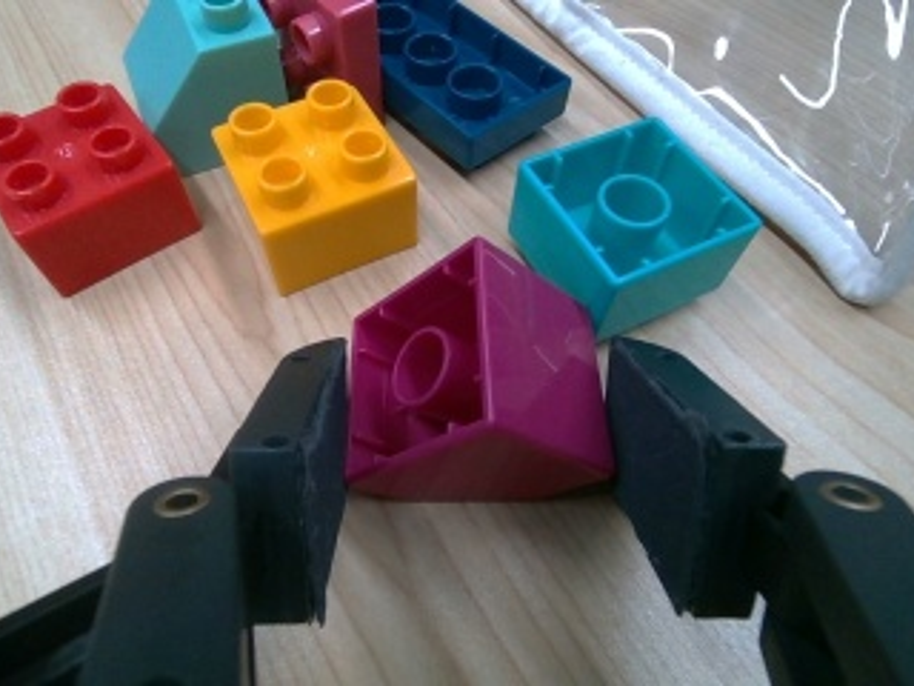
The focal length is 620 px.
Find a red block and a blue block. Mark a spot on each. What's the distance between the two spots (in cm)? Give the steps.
Red block: at (72, 164), depth ≈ 11.9 cm
Blue block: at (632, 227), depth ≈ 10.7 cm
Difference across the image ≈ 10.5 cm
Depth difference = 11.9 − 10.7 = 1.2 cm
Distance = √(difference across the image² + depth difference²) = √(10.5² + 1.2²) = 10.6 cm
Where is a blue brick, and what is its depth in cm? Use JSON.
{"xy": [204, 50], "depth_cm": 12.3}
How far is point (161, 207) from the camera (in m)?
0.125
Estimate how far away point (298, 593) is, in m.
0.068
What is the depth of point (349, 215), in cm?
11.7
